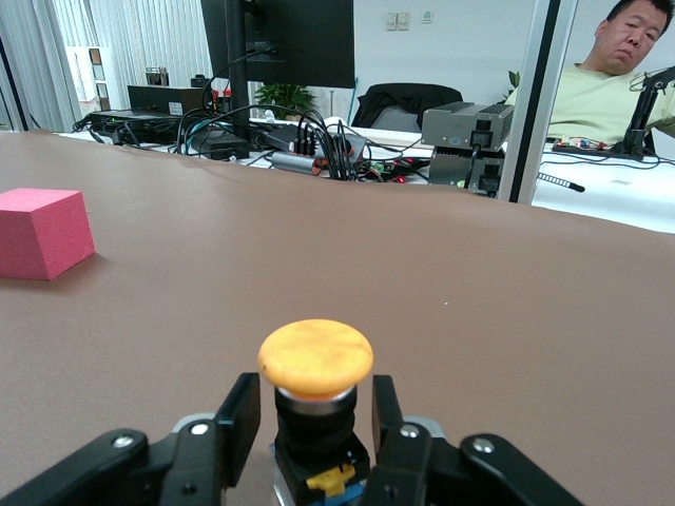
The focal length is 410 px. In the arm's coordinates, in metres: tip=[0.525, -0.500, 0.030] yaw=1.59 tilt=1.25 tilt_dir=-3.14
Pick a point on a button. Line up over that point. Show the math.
Button: at (314, 358)
Where the gripper would land: (315, 411)
Gap right in the picture: about 0.002 m
Gap up in the picture: about -0.021 m (as if seen from straight overhead; perspective puts the point's pixel above the landing spot)
Picture right, in the arm's axes = (cos(yaw), sin(yaw)) = (cos(1.59), sin(1.59)) = (-0.019, 1.000)
Picture up, in the arm's axes = (-sin(yaw), cos(yaw)) = (-1.000, -0.019)
Move = gap right * picture right + gap up * picture up = 0.002 * (-0.019, 1.000) + (-0.021) * (-1.000, -0.019) = (0.021, 0.002) m
Goal = tip + move = (0.525, -0.500) + (0.021, 0.002) = (0.546, -0.498) m
Distance to move = sqrt(0.021^2 + 0.002^2) = 0.021 m
Lined up to begin with (within 0.02 m)? 0.021 >= 0.02, so no
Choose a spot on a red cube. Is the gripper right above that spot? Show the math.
Red cube: at (41, 232)
Where the gripper would land: (315, 411)
Gap right in the picture: about -0.221 m
Gap up in the picture: about 0.171 m
Picture right, in the arm's axes = (cos(yaw), sin(yaw)) = (cos(1.59), sin(1.59)) = (-0.019, 1.000)
Picture up, in the arm's axes = (-sin(yaw), cos(yaw)) = (-1.000, -0.019)
Move = gap right * picture right + gap up * picture up = -0.221 * (-0.019, 1.000) + 0.171 * (-1.000, -0.019) = (-0.167, -0.224) m
Goal = tip + move = (0.525, -0.500) + (-0.167, -0.224) = (0.358, -0.724) m
Distance to move = sqrt((-0.167)^2 + (-0.224)^2) = 0.279 m
Lined up (within 0.02 m)? 0.279 >= 0.02, so no
